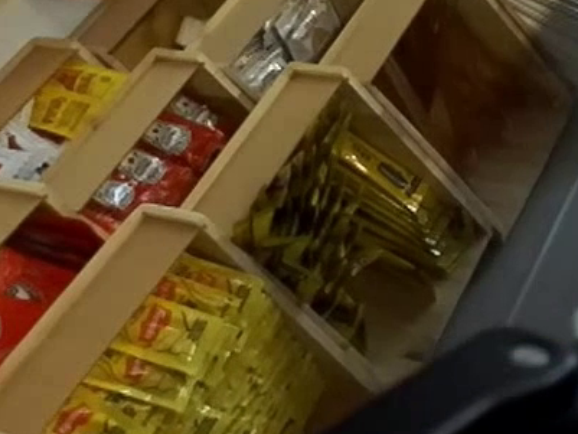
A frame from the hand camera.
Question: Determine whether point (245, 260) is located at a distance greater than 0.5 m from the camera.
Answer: Yes.

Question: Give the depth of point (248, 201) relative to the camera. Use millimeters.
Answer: It's 673 mm away.

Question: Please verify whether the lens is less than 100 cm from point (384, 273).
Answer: Yes.

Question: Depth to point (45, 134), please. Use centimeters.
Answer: It's roughly 83.8 cm from the lens.

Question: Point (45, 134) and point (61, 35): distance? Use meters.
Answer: Estimated: 0.131 m.

